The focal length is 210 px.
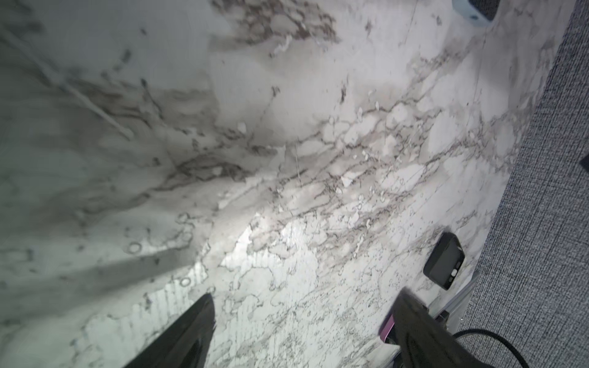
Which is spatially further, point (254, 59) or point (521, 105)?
point (521, 105)

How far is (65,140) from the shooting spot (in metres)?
0.071

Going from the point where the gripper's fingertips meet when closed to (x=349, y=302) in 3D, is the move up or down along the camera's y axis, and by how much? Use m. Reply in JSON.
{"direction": "down", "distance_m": 0.059}

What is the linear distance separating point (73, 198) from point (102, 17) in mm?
60

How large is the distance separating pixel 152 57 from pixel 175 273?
92 millimetres

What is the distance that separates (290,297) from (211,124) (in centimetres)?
12.9

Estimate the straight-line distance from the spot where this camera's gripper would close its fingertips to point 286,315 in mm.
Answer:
82

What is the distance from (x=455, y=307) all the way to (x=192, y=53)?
0.697 meters

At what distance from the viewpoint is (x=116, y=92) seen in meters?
0.075

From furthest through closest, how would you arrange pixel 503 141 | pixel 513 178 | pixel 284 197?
pixel 513 178, pixel 503 141, pixel 284 197

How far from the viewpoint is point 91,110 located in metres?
0.073

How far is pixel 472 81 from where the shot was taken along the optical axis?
0.752ft

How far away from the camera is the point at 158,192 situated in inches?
3.59

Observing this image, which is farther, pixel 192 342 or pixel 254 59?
pixel 254 59

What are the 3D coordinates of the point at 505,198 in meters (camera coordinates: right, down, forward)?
(0.515, 0.023, 0.522)

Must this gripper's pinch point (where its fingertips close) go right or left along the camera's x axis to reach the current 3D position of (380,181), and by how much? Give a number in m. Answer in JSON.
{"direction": "right", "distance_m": 0.071}

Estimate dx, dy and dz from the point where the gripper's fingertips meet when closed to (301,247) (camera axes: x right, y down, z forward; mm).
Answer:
(0, -11, 57)

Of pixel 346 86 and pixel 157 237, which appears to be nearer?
pixel 157 237

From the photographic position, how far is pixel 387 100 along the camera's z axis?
0.523 ft

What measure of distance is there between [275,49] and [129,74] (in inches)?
2.45

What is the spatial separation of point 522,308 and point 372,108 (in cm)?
70.5

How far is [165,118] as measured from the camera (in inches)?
3.35

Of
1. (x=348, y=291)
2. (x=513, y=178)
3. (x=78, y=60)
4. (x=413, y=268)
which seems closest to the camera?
(x=78, y=60)

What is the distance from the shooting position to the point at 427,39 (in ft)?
0.545

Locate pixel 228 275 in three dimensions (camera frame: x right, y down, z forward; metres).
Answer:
(-0.044, 0.049, 0.123)

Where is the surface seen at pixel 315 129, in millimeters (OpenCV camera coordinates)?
(8, -35, 129)

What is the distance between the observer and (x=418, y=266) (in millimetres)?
296
